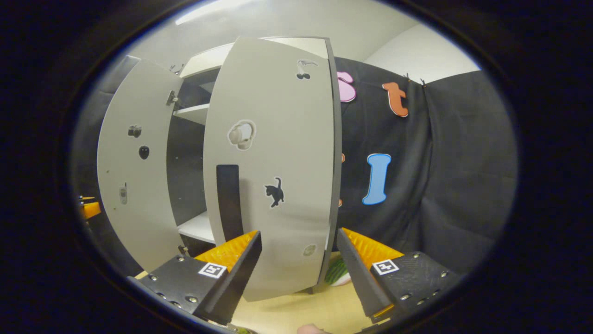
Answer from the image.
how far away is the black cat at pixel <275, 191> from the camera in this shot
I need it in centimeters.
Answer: 30.9 centimeters
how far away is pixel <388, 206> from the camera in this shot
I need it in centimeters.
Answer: 72.6 centimeters
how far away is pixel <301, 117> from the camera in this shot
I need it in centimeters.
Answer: 29.9 centimeters
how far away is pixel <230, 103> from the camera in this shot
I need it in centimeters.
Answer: 26.7 centimeters
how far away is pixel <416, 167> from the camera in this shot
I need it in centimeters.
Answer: 69.4 centimeters
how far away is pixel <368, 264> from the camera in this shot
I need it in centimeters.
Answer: 7.6 centimeters
